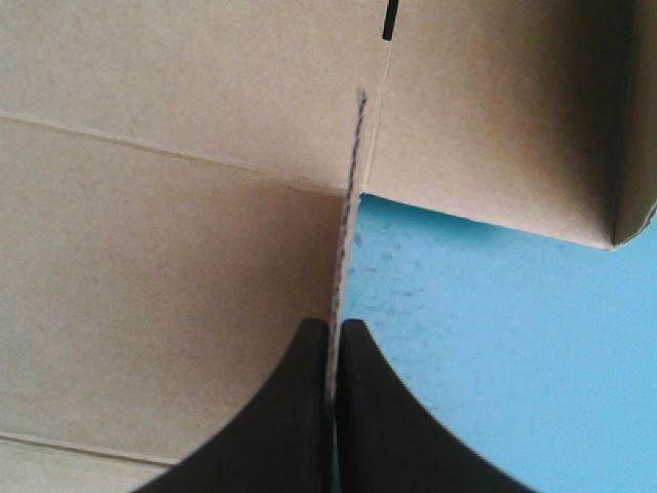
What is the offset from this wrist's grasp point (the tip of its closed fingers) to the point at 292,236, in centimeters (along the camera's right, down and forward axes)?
(-1.6, -2.6, 8.7)

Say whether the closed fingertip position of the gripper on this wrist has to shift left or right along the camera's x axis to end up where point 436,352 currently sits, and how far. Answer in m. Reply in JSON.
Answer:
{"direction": "right", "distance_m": 0.048}

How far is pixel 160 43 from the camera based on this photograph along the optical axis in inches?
8.12

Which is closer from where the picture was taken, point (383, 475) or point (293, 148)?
point (383, 475)

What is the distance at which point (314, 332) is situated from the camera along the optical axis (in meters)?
0.11

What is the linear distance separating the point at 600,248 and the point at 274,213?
0.483 ft

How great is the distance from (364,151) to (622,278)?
14.4 centimetres

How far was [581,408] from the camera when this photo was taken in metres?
0.24

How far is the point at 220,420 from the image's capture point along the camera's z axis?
20.1 cm

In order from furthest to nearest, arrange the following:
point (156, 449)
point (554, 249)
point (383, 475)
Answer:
point (554, 249) > point (156, 449) > point (383, 475)

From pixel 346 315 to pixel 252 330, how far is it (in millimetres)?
41

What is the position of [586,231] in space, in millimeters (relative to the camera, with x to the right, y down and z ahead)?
(116, 4, 228)

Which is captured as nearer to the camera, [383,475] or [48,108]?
[383,475]

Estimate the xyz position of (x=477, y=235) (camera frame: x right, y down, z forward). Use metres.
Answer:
(0.069, 0.006, 0.233)

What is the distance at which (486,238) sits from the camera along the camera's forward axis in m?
0.23

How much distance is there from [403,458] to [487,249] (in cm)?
18.0

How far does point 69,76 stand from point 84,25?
2.2 centimetres

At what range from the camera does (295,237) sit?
209mm

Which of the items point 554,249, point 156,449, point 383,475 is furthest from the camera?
point 554,249

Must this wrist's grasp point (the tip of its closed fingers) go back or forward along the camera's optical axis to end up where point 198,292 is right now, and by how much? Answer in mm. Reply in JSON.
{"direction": "forward", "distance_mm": 80}

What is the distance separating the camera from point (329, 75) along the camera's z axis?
0.710ft

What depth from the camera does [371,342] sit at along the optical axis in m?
0.11

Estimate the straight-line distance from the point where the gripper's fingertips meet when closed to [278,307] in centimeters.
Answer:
8.7

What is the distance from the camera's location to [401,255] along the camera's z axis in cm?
22.4

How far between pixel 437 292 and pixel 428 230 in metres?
0.03

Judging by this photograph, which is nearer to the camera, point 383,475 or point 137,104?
point 383,475

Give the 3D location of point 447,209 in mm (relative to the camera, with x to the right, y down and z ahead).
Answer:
(52, -6, 220)
